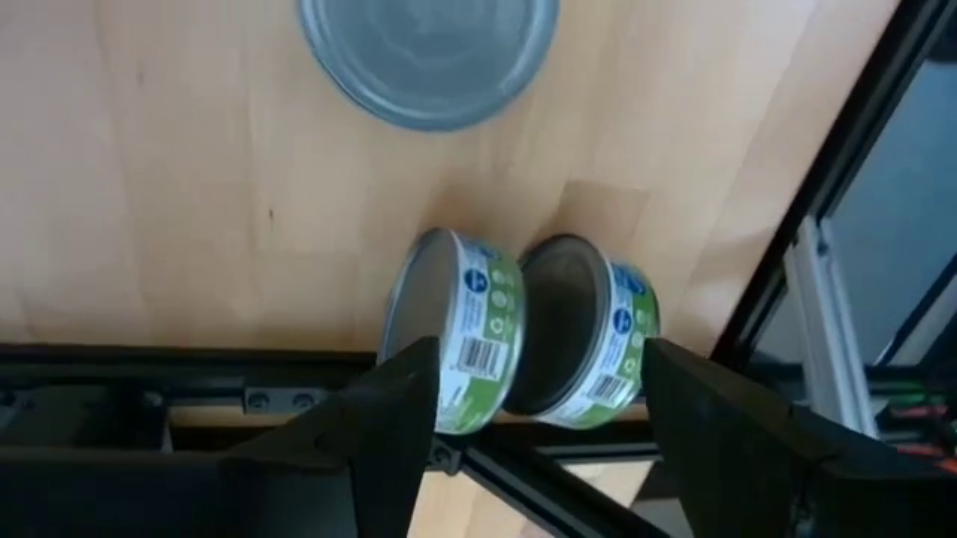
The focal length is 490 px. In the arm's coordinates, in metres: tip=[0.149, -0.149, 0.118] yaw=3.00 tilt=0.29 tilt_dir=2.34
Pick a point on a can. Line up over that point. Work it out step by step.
Can: at (456, 301)
Spot straight below the gripper: (439, 176)
Error right in the image ≈ -0.005 m, ignoring height (the point only appears right of the landing spot because of the viewpoint)
Error up in the image ≈ -0.025 m
Image right, in the arm's axes = (cos(yaw), sin(yaw)) = (cos(3.00), sin(3.00)) = (-0.990, 0.141)
Image up, in the arm's axes = (-sin(yaw), cos(yaw)) = (-0.141, -0.990)
Move = error right × image right + error up × image up = -0.005 × (-0.990, 0.141) + (-0.025) × (-0.141, -0.990) = (0.008, 0.024) m
Target = tip + move = (0.149, -0.149) + (0.008, 0.024) = (0.157, -0.125) m
Distance to move = √(0.008² + 0.024²) = 0.025 m
Lined up already (within 0.02 m)? 0.025 ≥ 0.02, so no
